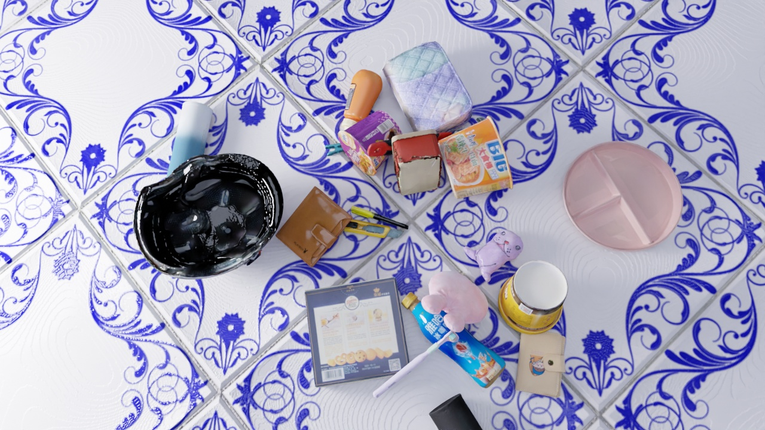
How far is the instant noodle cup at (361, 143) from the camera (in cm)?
111.7
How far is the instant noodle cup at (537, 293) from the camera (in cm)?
99.6
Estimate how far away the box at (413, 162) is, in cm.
105.6
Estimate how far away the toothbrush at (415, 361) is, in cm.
98.5
